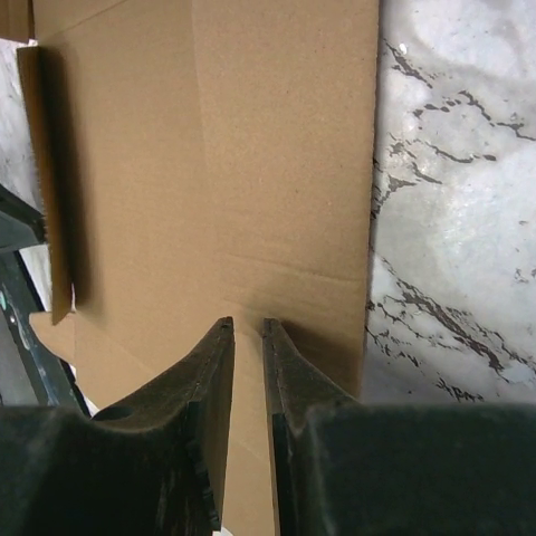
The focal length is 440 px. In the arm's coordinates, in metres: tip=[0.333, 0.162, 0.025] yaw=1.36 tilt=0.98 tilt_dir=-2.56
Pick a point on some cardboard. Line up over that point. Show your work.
Cardboard: at (209, 123)
Where the gripper would land: (273, 320)
Error right in the picture: about -0.028 m
Error up in the picture: about 0.070 m
Picture right, in the arm's axes = (cos(yaw), sin(yaw)) = (cos(1.36), sin(1.36)) = (0.209, 0.978)
Picture up, in the arm's axes = (-sin(yaw), cos(yaw)) = (-0.978, 0.209)
Move = error right * picture right + error up * picture up = -0.028 * (0.209, 0.978) + 0.070 * (-0.978, 0.209) = (-0.074, -0.013) m
New position = tip + move = (0.333, 0.162) + (-0.074, -0.013) = (0.259, 0.149) m
Distance to move = sqrt((-0.074)^2 + (-0.013)^2) = 0.075 m
Already lined up (within 0.02 m)? 0.075 >= 0.02, so no
